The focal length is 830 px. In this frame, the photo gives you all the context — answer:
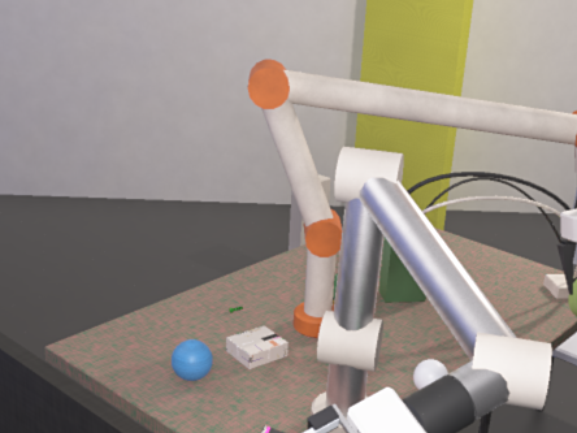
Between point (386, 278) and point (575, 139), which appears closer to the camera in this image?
point (575, 139)

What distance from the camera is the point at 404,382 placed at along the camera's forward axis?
1367 millimetres

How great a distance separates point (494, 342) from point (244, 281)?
0.85 meters

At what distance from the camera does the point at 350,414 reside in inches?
34.41

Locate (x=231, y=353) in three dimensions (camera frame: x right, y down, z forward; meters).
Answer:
(-0.097, 0.234, 1.422)

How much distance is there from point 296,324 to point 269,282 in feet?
0.69

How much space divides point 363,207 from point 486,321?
259 mm

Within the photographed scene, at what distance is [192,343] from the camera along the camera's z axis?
4.349ft

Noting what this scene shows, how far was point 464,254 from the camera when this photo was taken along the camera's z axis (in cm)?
188.7

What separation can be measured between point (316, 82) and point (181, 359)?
494mm

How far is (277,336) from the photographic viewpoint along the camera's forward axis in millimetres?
1439

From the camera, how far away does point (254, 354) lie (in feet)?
4.53

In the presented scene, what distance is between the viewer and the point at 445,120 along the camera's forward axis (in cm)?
139.4

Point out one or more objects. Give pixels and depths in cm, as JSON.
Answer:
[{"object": "box", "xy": [256, 347], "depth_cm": 139.8}, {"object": "ball", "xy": [191, 360], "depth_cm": 130.9}]

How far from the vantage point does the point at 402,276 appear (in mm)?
1621

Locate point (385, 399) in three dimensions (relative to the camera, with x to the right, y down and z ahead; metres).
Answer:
(0.104, 0.196, 0.881)
